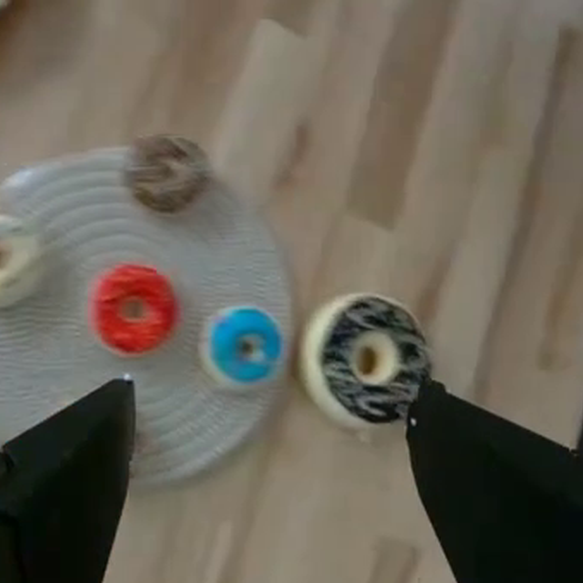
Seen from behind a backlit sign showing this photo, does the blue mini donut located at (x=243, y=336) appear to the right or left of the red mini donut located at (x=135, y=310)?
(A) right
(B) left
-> (B)
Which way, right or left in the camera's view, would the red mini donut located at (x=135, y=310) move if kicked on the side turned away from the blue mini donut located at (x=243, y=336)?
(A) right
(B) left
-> (A)
